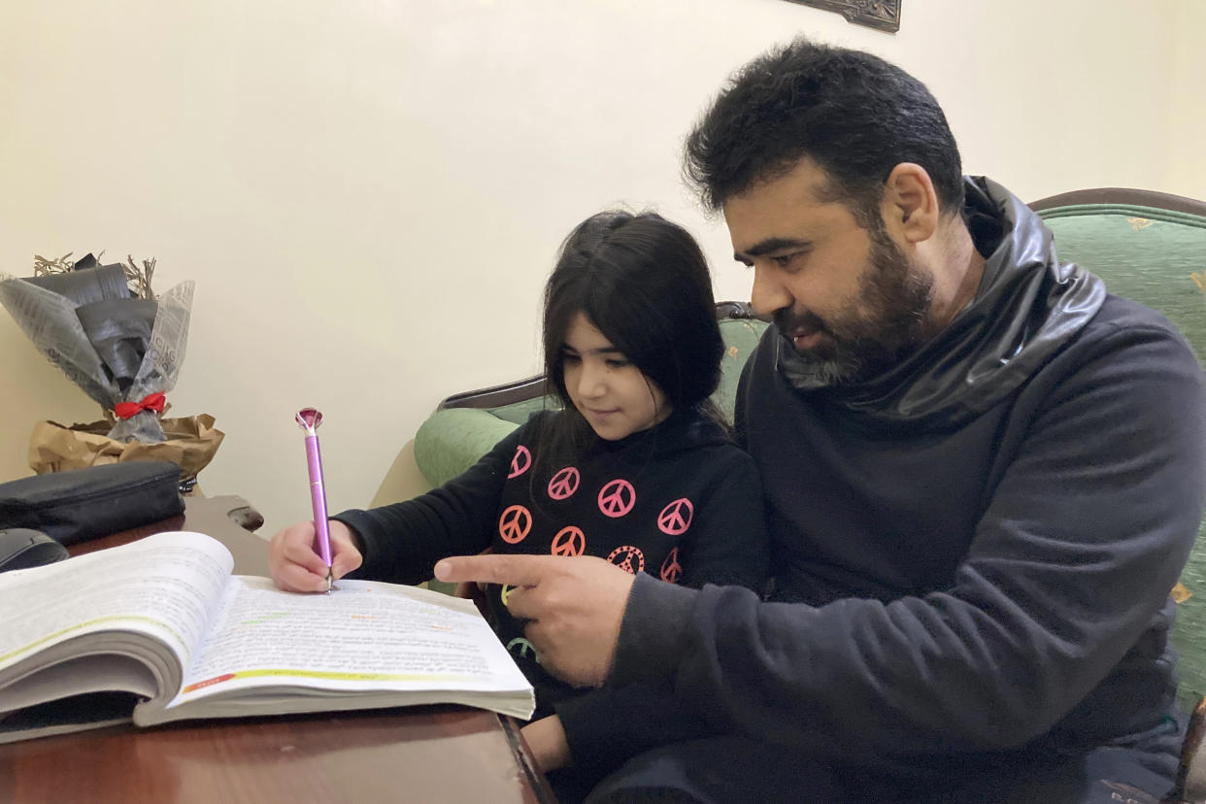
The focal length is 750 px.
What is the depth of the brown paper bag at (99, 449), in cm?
137.9
